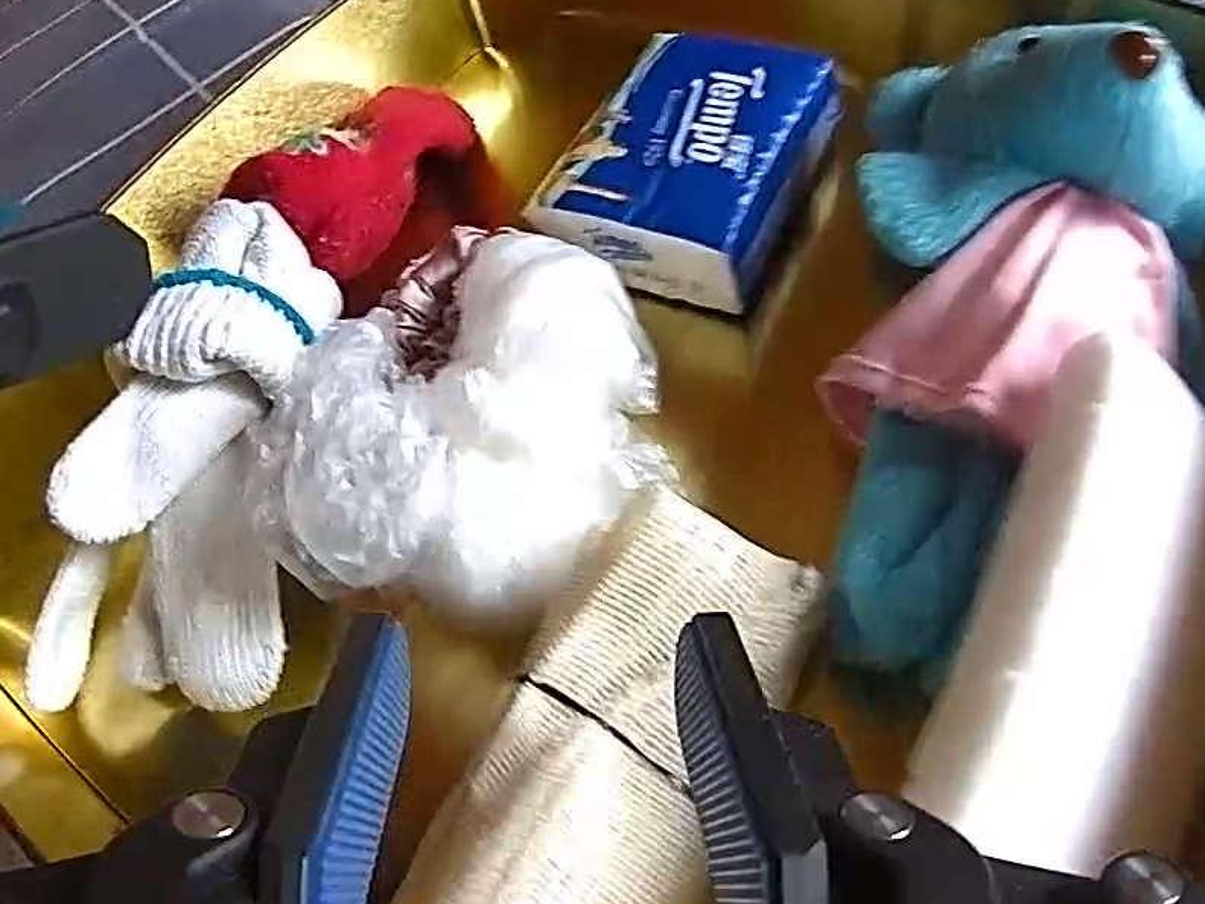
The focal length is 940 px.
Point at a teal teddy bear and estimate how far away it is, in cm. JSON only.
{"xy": [1033, 178], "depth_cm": 16.0}
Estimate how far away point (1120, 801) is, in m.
0.103
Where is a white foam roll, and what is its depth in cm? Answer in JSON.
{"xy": [1109, 620], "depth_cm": 11.2}
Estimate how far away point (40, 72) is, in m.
0.433
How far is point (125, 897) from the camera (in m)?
0.064
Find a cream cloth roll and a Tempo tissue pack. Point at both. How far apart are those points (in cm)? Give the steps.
Cream cloth roll: at (562, 863), depth ≈ 12.6 cm
Tempo tissue pack: at (691, 155), depth ≈ 20.8 cm
Difference across the image ≈ 12.8 cm
Depth difference = 20.8 − 12.6 = 8.2 cm
Straight-line distance = √(difference across the image² + depth difference²) = √(12.8² + 8.2²) = 15.2 cm
